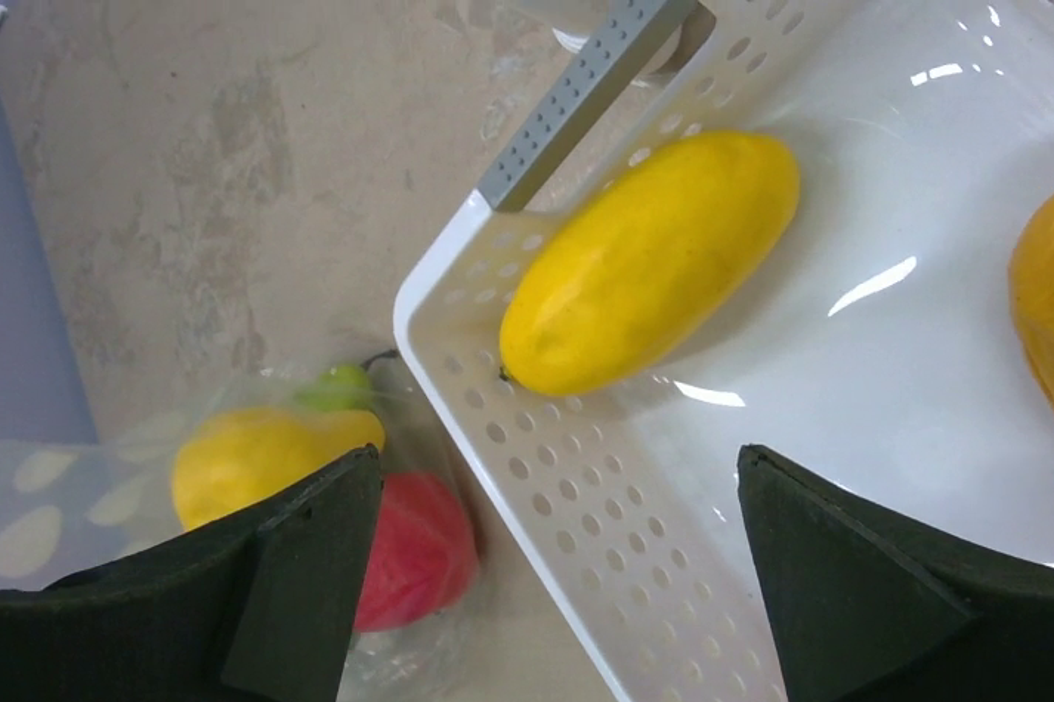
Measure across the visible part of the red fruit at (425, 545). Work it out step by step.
True size ~ 6.7 cm
Edges: (409, 623), (440, 480)
Size in pixels = sqrt((440 - 409)**2 + (623 - 480)**2) = 146 px
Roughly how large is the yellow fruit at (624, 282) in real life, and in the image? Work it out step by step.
True size ~ 11.4 cm
Edges: (522, 385), (770, 137)
Size in pixels = sqrt((770 - 522)**2 + (385 - 137)**2) = 351 px
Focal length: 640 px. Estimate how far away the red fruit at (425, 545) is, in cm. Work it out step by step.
Distance = focal length * true size / size in pixels = 640 * 6.7 / 146 = 29.4 cm
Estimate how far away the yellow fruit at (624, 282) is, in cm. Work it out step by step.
Distance = focal length * true size / size in pixels = 640 * 11.4 / 351 = 20.8 cm
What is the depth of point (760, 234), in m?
0.197
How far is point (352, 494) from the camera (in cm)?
13.0
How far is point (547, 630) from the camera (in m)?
0.322
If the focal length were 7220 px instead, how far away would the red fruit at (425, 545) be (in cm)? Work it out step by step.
Distance = focal length * true size / size in pixels = 7220 * 6.7 / 146 = 331.3 cm
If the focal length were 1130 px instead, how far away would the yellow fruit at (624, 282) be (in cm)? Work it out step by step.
Distance = focal length * true size / size in pixels = 1130 * 11.4 / 351 = 36.7 cm
